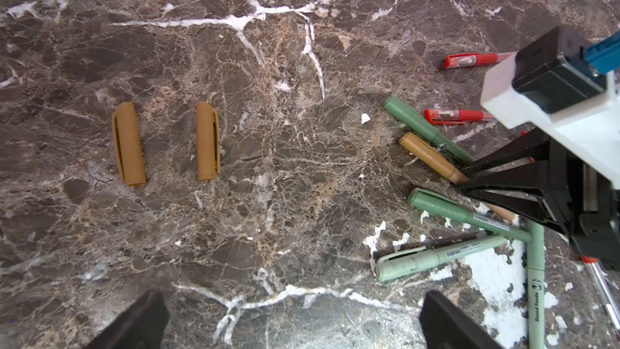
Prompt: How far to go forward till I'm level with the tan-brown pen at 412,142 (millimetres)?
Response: 166

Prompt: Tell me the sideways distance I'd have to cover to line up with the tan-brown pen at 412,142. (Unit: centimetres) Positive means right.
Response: 11.6

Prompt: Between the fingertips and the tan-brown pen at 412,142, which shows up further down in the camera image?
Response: the fingertips

